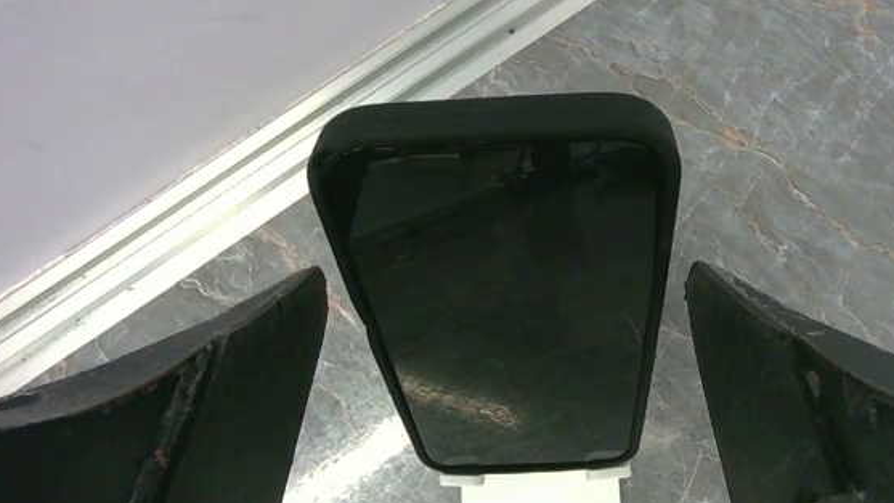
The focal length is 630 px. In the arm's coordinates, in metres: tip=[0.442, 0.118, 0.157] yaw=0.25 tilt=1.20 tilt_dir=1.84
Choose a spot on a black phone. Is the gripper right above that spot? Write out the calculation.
Black phone: at (498, 229)
Spot straight below the gripper: (505, 285)
Gap right in the image ≈ 0.000 m
Gap up in the image ≈ 0.008 m
Image right, in the arm's axes = (cos(yaw), sin(yaw)) = (cos(0.25), sin(0.25)) = (0.969, 0.247)
Image up, in the arm's axes = (-sin(yaw), cos(yaw)) = (-0.247, 0.969)
Move = gap right · image right + gap up · image up = 0.000 · (0.969, 0.247) + 0.008 · (-0.247, 0.969) = (-0.002, 0.008) m
Goal = tip + move = (0.442, 0.118) + (-0.002, 0.008) = (0.440, 0.126) m
Distance to move = √((-0.002)² + 0.008²) = 0.008 m
Lined up (within 0.02 m)? 0.008 < 0.02, so yes
